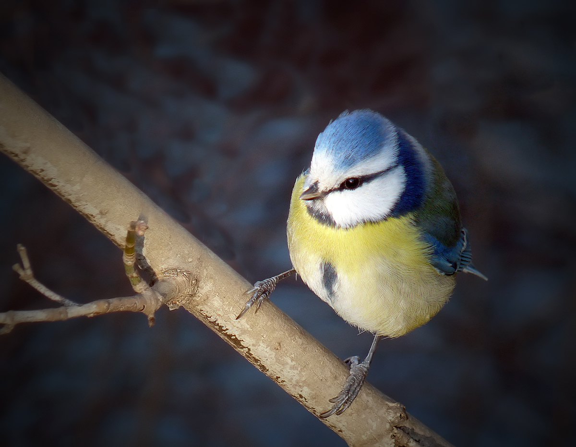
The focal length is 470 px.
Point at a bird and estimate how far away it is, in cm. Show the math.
Pixel: (372, 233)
Edge pixels: (352, 401), (372, 111)
Span in pixels = √((372 − 352)² + (401 − 111)²) = 291 px
Physical span ≈ 8.3 cm
Depth = focal length × physical span / span in pixels = 470 × 8.3 / 291 = 13.4 cm
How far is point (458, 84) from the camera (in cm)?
17.8
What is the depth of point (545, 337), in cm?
18.3
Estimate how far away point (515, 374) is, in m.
0.18
